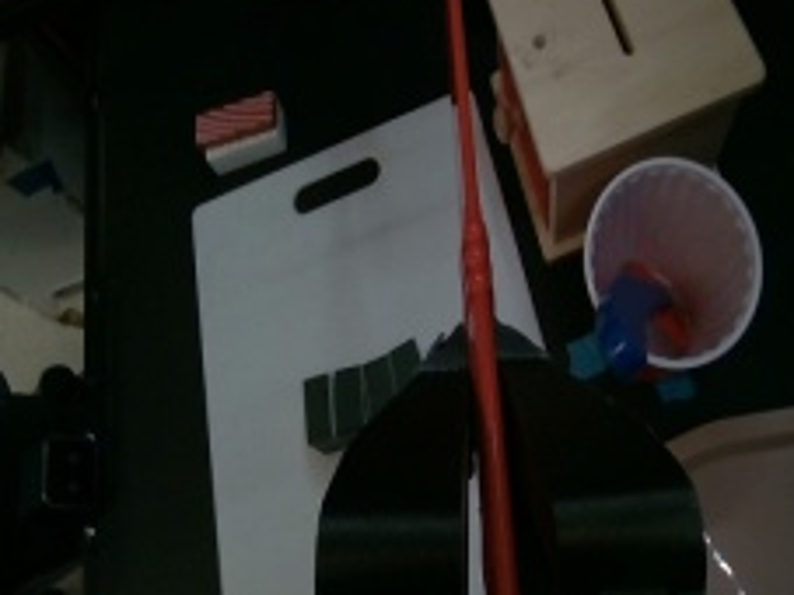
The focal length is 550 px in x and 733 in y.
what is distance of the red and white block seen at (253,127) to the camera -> Around 19.8 inches.
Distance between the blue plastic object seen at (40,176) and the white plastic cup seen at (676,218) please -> Just about 47.4 inches.
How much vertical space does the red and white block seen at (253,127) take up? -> I'd say 1.2 inches.
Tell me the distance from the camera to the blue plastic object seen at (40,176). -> I'd say 42.2 inches.
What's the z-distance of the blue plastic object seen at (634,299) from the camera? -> About 12.4 inches from the camera.
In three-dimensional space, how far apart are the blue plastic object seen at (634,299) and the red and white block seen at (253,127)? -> Around 14.3 inches.
